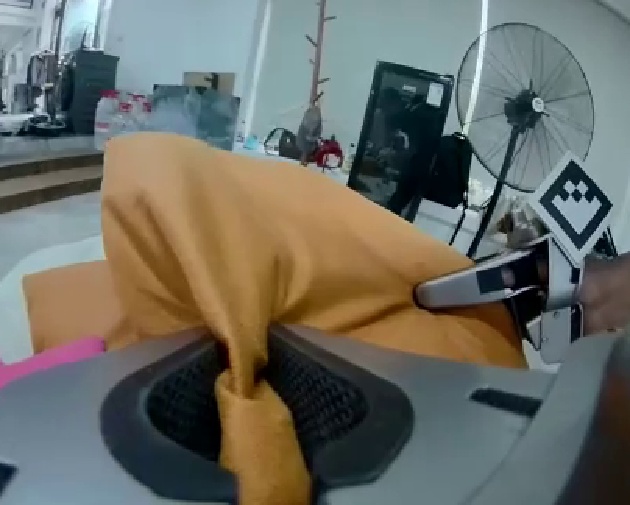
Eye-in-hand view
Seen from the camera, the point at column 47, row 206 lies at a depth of 81 cm.
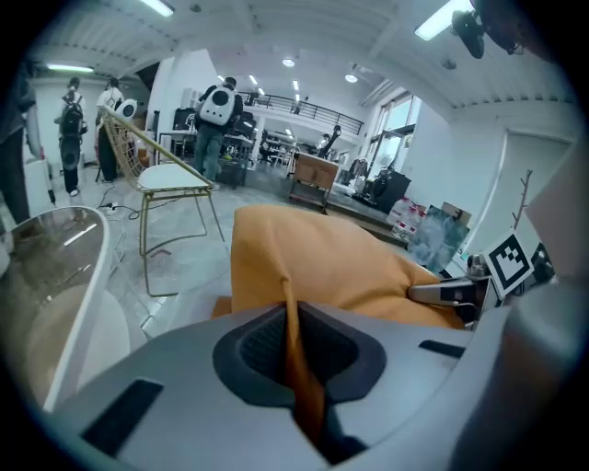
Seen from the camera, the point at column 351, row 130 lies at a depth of 618 cm.
